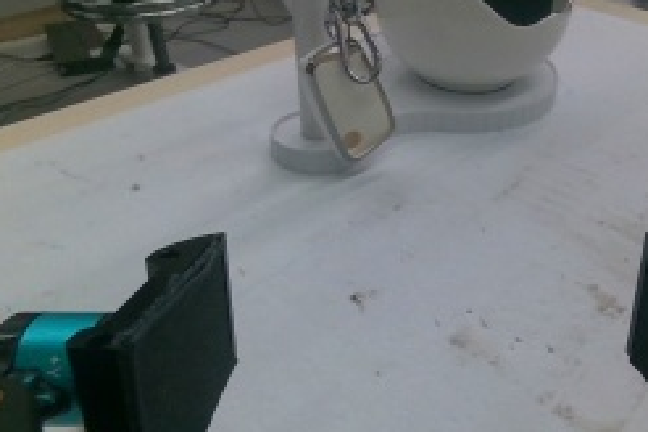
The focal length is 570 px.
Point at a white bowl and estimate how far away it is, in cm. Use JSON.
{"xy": [470, 51], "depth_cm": 36.4}
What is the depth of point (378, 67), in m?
0.325
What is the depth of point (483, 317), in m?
0.258
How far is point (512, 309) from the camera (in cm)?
26.2
